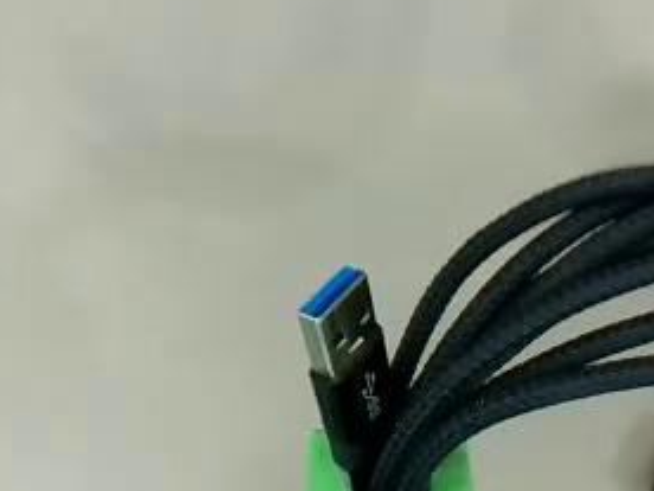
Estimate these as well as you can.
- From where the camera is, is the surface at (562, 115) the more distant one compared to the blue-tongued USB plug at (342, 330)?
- Yep.
